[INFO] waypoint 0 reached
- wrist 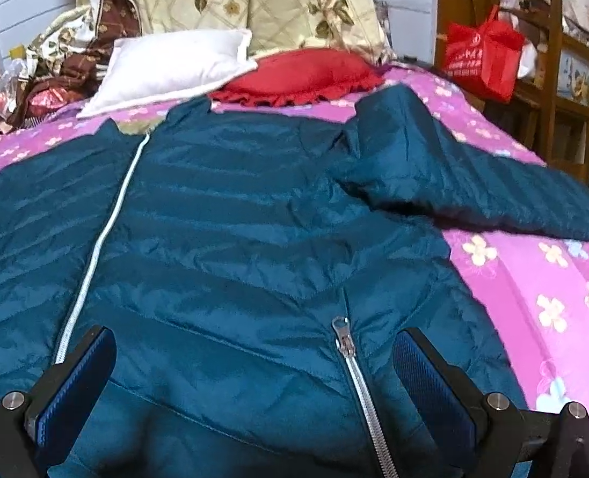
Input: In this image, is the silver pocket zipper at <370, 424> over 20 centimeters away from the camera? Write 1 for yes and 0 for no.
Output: 0
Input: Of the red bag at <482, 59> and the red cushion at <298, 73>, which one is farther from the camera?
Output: red bag
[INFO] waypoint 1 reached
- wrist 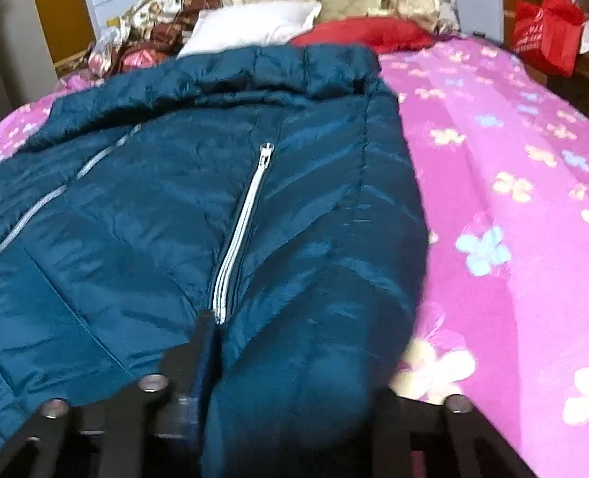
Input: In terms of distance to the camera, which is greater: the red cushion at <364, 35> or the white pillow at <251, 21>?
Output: white pillow
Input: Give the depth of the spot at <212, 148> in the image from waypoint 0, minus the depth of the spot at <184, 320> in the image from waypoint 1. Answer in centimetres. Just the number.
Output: 25.1
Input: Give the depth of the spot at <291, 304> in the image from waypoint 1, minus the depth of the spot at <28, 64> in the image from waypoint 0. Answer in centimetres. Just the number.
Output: -54.5
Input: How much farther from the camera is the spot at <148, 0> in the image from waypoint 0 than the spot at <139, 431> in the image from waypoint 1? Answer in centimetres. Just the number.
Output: 68.0
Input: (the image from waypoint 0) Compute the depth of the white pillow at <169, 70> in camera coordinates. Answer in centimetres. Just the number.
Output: 65.6
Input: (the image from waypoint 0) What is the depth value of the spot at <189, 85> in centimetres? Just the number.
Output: 65.2
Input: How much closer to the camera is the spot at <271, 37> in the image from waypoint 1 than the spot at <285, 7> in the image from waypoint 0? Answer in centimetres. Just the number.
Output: 15.7
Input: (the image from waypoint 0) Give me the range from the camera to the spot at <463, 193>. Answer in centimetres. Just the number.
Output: 28.9
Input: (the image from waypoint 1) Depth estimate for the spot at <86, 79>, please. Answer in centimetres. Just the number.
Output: 92.7
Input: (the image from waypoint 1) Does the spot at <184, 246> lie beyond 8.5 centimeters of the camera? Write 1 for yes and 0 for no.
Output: 1
